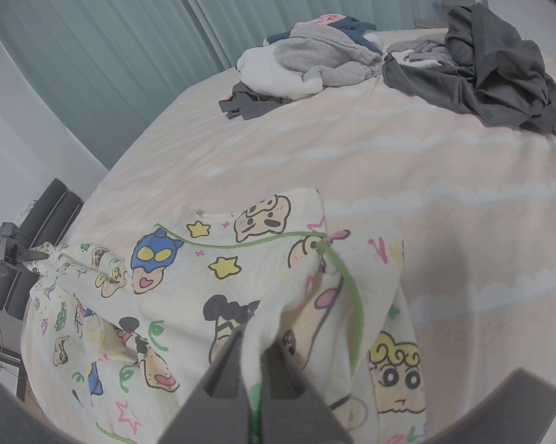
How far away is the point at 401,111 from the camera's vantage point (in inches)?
8.01

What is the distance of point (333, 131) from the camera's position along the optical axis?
0.209m

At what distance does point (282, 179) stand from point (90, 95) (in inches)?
78.03

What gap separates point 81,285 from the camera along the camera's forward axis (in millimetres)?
123

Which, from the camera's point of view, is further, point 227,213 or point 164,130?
point 164,130

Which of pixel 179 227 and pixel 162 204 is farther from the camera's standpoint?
pixel 162 204

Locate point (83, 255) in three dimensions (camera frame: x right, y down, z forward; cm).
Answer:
(-28.3, 4.9, 19.1)

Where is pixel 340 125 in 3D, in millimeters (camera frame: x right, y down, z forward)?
(76, -113, 213)

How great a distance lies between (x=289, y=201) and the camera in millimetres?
147

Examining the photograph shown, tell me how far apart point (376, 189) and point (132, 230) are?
0.281 m

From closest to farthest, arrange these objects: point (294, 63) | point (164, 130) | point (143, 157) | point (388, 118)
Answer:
point (388, 118), point (294, 63), point (143, 157), point (164, 130)

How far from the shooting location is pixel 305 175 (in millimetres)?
180

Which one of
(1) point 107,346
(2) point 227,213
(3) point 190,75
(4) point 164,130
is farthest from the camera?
(3) point 190,75

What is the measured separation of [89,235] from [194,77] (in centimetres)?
134.0

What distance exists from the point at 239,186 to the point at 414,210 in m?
0.159

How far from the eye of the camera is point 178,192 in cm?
22.6

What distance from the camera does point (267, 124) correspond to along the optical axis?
0.264 meters

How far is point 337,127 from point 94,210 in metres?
0.537

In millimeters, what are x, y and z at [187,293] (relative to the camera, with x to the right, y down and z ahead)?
(-56, 45, 107)

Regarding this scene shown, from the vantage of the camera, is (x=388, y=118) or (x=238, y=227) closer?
(x=238, y=227)

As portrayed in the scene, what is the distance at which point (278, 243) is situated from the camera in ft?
0.425

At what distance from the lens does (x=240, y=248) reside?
0.136 meters

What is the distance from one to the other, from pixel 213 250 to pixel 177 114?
0.663 meters
